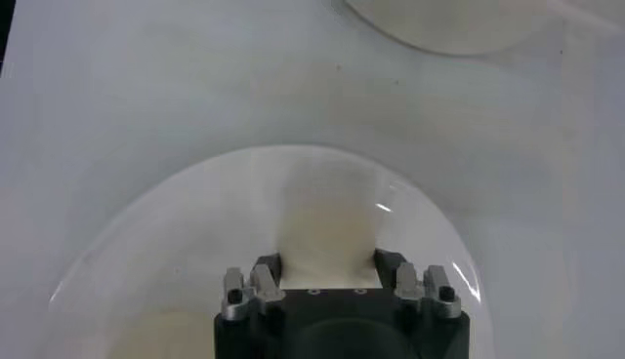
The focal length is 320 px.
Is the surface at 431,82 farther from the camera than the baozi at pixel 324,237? Yes
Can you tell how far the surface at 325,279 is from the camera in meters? 0.236
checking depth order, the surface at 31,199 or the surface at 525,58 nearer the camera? surface at 31,199
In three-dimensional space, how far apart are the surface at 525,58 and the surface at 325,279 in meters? 0.272
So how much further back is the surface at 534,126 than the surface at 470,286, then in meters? 0.047
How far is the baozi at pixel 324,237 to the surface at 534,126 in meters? 0.225
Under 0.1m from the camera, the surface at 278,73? No
